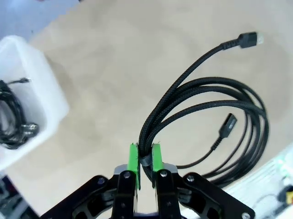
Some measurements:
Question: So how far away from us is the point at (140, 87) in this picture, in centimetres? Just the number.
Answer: 34

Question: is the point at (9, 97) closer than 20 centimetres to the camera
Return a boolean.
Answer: False

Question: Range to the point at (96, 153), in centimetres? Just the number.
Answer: 37

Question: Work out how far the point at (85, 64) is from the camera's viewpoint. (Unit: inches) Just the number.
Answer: 13

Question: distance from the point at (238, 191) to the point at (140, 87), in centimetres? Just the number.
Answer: 61

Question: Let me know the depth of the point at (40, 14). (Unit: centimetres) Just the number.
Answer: 107

